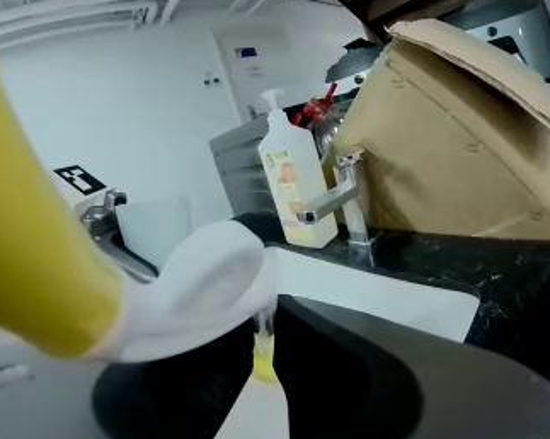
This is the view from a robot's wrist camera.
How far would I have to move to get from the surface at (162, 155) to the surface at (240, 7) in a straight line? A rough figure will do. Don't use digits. Two hundred nine centimetres
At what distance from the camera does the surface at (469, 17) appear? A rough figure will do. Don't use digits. Seventy-eight centimetres
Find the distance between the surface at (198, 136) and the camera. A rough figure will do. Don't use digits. Two hundred thirty-nine centimetres
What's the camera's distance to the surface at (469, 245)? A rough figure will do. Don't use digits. Thirty-four centimetres
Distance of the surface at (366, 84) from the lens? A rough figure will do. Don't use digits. Thirty-three centimetres
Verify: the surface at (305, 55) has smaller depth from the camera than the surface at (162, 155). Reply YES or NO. NO
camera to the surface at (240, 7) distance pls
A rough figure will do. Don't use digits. Two hundred forty-four centimetres
